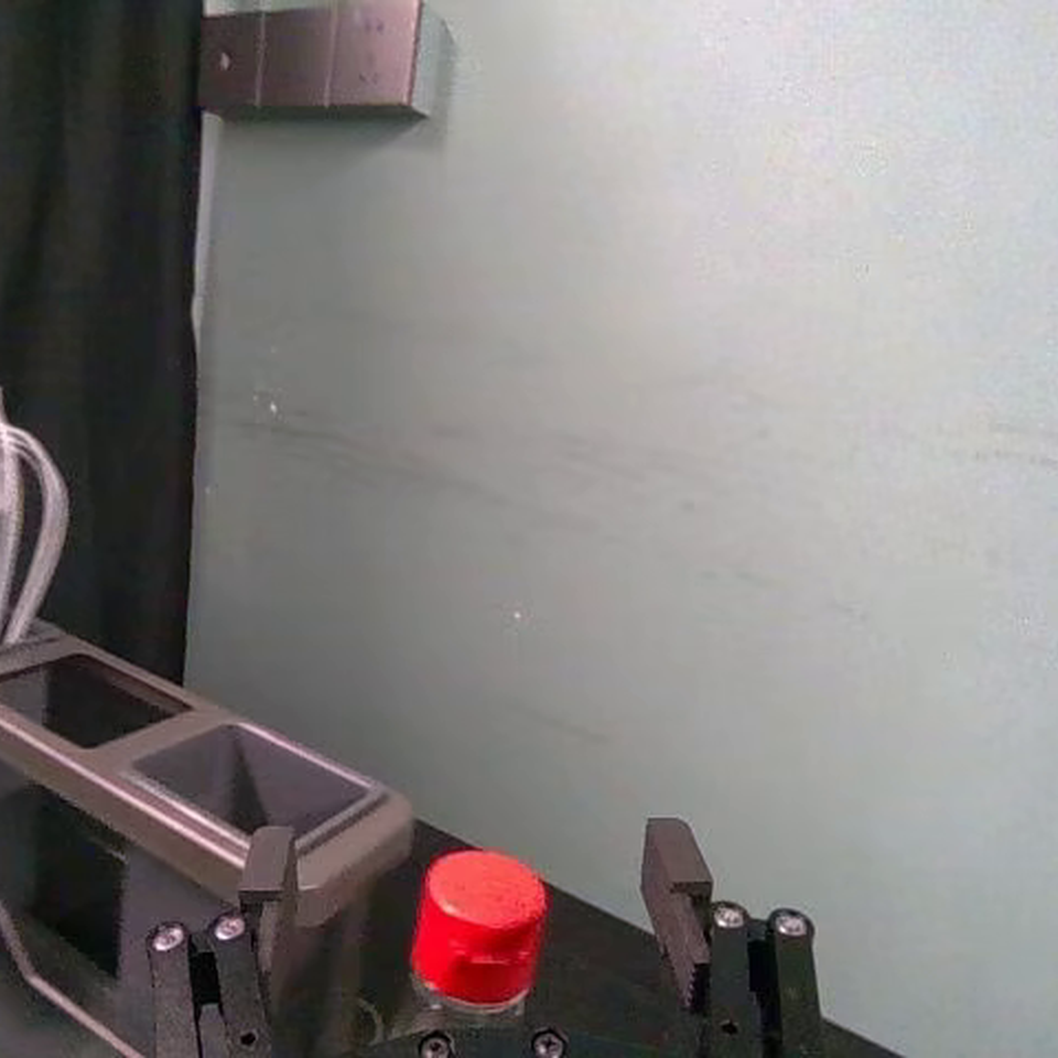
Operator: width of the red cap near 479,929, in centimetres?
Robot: roughly 3.0 centimetres
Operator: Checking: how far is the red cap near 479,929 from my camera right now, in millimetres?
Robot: Approximately 198 millimetres.
